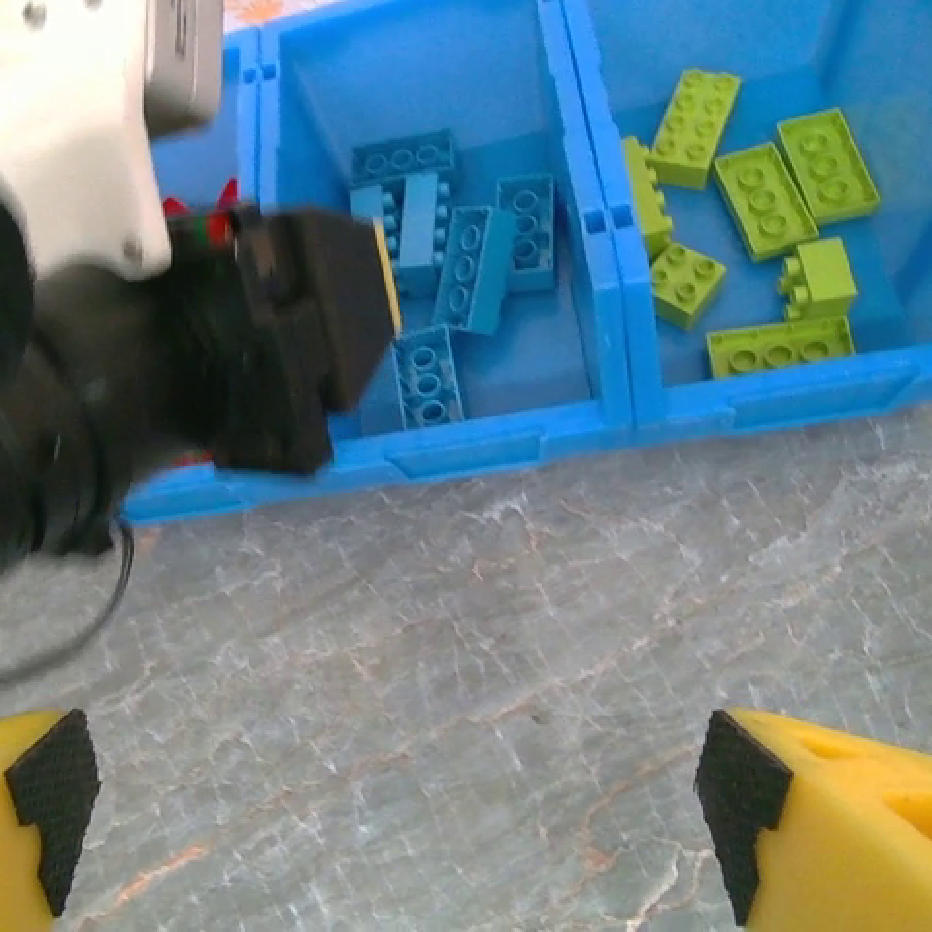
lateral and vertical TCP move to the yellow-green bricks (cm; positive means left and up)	-20, +2
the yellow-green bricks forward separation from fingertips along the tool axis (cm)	35
